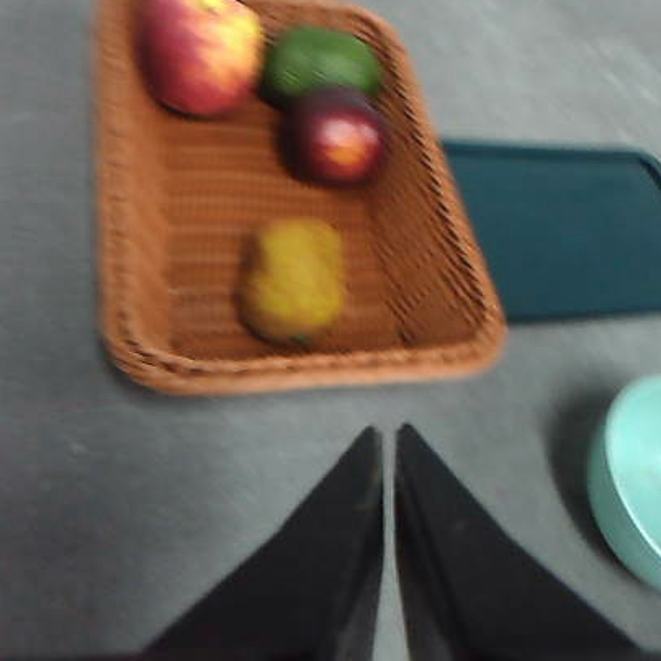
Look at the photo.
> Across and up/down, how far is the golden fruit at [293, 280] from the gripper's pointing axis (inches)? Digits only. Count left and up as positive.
1.9, -2.5
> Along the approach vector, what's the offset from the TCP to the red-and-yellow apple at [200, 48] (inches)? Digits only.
13.5
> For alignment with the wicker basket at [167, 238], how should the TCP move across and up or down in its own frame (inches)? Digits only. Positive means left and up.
4.9, -2.2
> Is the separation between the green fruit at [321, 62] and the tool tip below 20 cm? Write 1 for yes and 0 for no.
0
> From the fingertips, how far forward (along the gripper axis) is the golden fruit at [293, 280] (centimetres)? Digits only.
24.0
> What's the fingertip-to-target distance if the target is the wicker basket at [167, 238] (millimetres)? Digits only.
318
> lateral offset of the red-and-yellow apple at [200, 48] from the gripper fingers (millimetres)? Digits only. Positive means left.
111
